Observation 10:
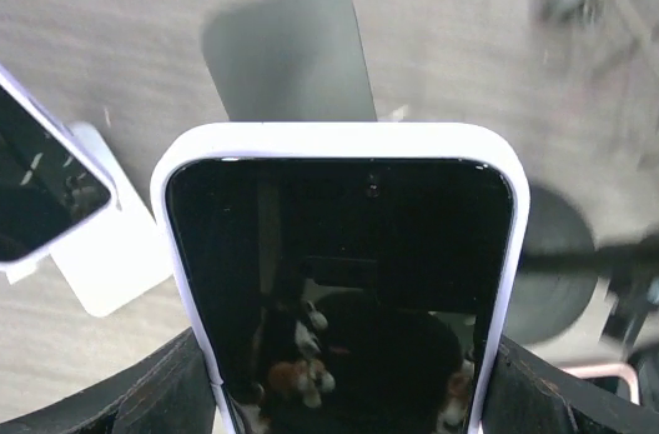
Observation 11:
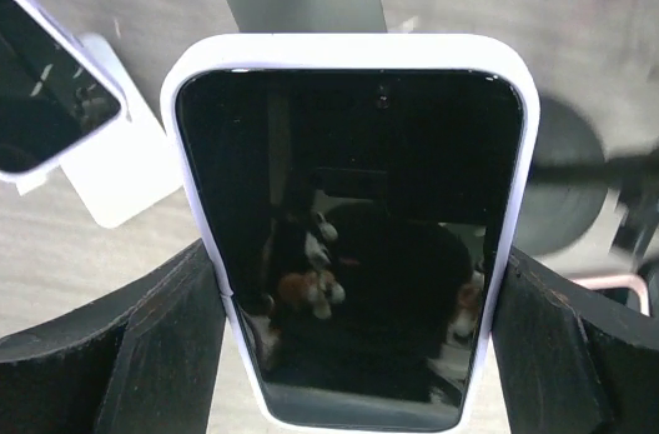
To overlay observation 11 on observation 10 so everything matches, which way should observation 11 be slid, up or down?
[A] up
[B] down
B
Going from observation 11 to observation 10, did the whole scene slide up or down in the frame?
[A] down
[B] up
A
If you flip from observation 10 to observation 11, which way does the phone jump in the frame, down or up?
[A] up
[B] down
A
